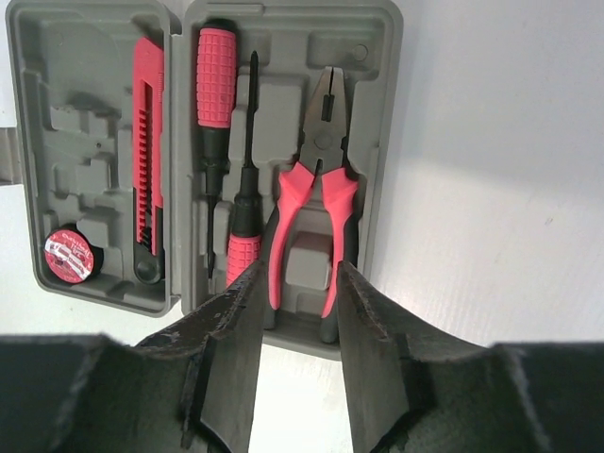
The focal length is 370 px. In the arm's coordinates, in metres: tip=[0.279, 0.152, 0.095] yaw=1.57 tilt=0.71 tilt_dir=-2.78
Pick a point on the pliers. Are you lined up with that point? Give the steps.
Pliers: pixel (322, 156)
Where the gripper would land if lowered straight down: (333, 230)
Offset right in the picture ~ -0.007 m
Offset up in the picture ~ 0.041 m
Picture right, in the arm's axes = (cos(yaw), sin(yaw)) = (cos(1.57), sin(1.57)) = (0.001, 1.000)
Picture up, in the arm's axes = (-sin(yaw), cos(yaw)) = (-1.000, 0.001)
Move = offset right * picture right + offset up * picture up = -0.007 * (0.001, 1.000) + 0.041 * (-1.000, 0.001) = (-0.041, -0.007) m
New position = tip + move = (0.279, 0.152) + (-0.041, -0.007) = (0.238, 0.145) m
Distance to move = sqrt((-0.041)**2 + (-0.007)**2) = 0.042 m
Lined up (within 0.02 m)? 0.042 >= 0.02, so no
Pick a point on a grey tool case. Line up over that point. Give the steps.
Grey tool case: pixel (72, 46)
Where the gripper would land if lowered straight down: (333, 230)
Offset right in the picture ~ -0.186 m
Offset up in the picture ~ 0.111 m
Picture right, in the arm's axes = (cos(yaw), sin(yaw)) = (cos(1.57), sin(1.57)) = (0.001, 1.000)
Picture up, in the arm's axes = (-sin(yaw), cos(yaw)) = (-1.000, 0.001)
Move = offset right * picture right + offset up * picture up = -0.186 * (0.001, 1.000) + 0.111 * (-1.000, 0.001) = (-0.111, -0.186) m
New position = tip + move = (0.279, 0.152) + (-0.111, -0.186) = (0.168, -0.034) m
Distance to move = sqrt((-0.111)**2 + (-0.186)**2) = 0.217 m
Lined up before moving (within 0.02 m)? 0.217 >= 0.02, so no
